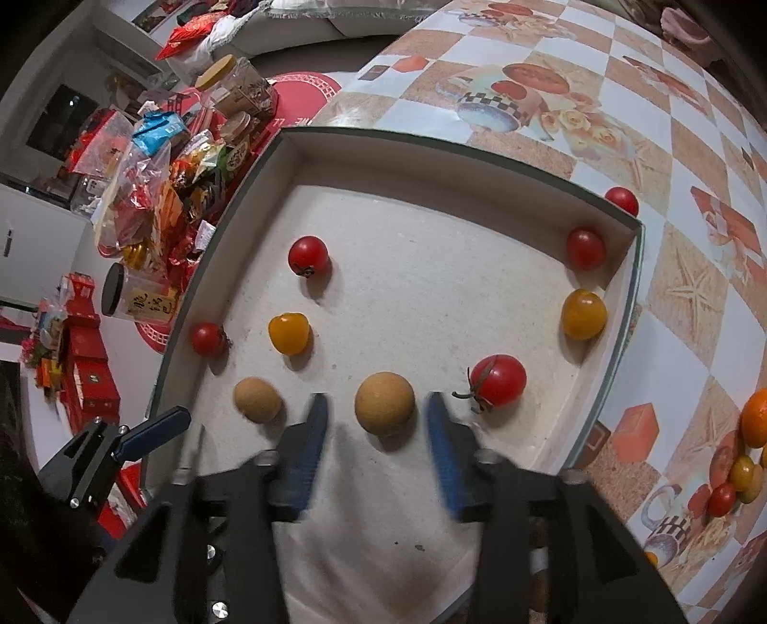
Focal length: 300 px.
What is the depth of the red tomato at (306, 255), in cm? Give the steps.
Physical size ≈ 2.1 cm
Endpoints: (289, 265), (326, 246)
Size in pixels = √((326 - 289)² + (265 - 246)²) = 42 px
Distance from the camera = focal length × physical size / size in pixels = 300 × 2.1 / 42 = 15.0 cm
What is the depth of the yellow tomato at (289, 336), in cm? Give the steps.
Physical size ≈ 2.1 cm
Endpoints: (289, 313), (289, 355)
Size in pixels = 355 - 313 = 42 px
Distance from the camera = focal length × physical size / size in pixels = 300 × 2.1 / 42 = 15.0 cm
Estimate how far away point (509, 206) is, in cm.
12.8
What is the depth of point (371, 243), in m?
0.152
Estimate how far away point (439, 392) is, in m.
0.118
